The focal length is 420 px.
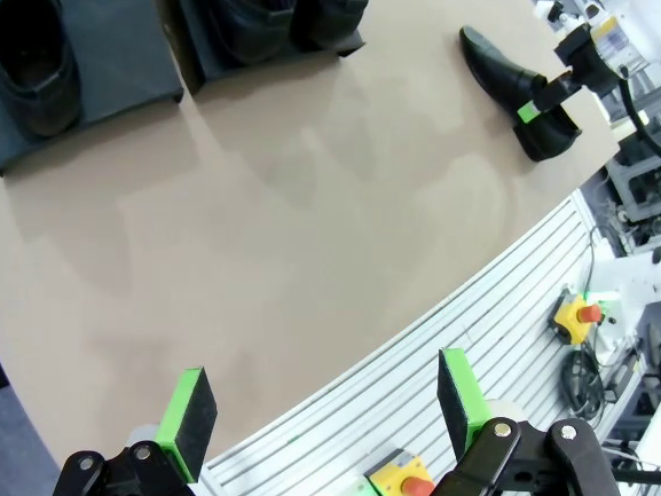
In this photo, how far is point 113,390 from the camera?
0.36 meters

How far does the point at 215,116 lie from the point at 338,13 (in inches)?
7.26

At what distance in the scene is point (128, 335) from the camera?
1.241 ft

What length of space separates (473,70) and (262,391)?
60.0 centimetres

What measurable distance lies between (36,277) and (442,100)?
0.60m

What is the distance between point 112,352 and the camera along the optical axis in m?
0.37

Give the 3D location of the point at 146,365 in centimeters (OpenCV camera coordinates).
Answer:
(-18.5, 11.8, 37.8)

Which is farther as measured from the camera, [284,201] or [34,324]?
[284,201]

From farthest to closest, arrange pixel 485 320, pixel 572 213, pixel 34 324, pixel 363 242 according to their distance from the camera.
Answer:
pixel 572 213
pixel 485 320
pixel 363 242
pixel 34 324

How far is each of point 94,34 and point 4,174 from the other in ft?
0.59

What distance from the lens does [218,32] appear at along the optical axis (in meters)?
0.39

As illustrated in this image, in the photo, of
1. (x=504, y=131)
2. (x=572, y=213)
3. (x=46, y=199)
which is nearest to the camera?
(x=46, y=199)

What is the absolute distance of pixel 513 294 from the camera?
2.470ft

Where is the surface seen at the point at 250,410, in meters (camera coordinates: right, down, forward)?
(-0.083, 0.170, 0.407)

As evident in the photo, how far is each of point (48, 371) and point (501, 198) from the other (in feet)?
2.10

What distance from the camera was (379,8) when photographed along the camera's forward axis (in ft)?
1.97

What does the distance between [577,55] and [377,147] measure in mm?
318

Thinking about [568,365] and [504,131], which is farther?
[568,365]

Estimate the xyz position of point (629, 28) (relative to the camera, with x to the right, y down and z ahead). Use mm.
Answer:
(377, -276, 371)

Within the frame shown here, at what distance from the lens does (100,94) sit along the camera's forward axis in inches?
13.61

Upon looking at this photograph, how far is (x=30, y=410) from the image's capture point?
0.32 meters

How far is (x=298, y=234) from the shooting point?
1.539 feet

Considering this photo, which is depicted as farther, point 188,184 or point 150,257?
point 188,184
